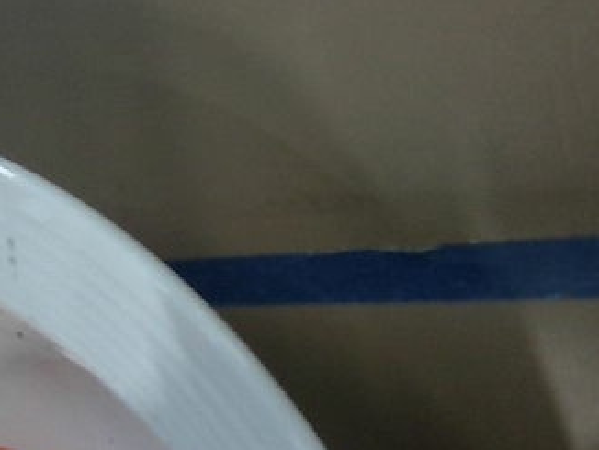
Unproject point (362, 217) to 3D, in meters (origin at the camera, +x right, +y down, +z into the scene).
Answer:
(0.010, -0.001, 0.145)

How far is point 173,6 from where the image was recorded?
152 millimetres

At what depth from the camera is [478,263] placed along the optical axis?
13.9 centimetres

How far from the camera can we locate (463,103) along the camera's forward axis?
0.134m

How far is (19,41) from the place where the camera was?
0.554 ft

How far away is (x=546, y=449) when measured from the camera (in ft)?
0.463

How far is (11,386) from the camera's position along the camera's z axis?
0.594 feet

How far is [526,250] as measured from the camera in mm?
135

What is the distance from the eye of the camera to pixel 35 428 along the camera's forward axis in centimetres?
18.4

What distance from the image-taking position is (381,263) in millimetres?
146

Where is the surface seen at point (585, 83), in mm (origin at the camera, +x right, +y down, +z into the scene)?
(40, -20, 126)

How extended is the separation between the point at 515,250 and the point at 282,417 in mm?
44

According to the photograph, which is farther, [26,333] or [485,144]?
[26,333]

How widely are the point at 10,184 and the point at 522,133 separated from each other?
81 millimetres

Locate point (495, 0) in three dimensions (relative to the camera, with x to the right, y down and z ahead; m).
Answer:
(0.028, -0.033, 0.128)

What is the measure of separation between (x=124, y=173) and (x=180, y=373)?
4.9cm

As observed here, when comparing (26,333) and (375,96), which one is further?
(26,333)

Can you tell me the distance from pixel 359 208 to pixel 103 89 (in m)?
0.056

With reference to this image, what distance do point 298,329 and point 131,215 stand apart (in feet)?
0.132

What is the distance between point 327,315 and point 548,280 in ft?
0.123
